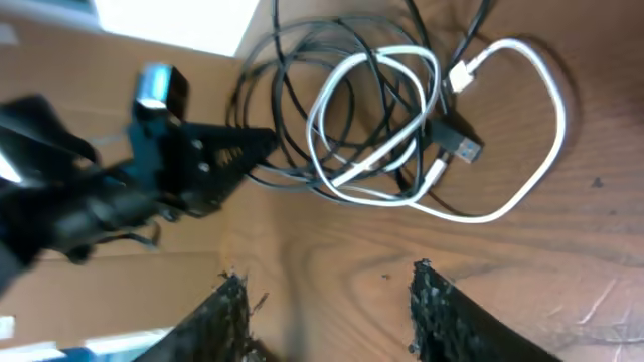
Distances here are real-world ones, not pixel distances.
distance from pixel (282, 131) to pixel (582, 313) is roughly 0.44 meters
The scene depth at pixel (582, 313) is 0.15 meters.
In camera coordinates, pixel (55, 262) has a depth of 0.79 meters.
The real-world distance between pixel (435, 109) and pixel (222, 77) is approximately 0.90 meters.
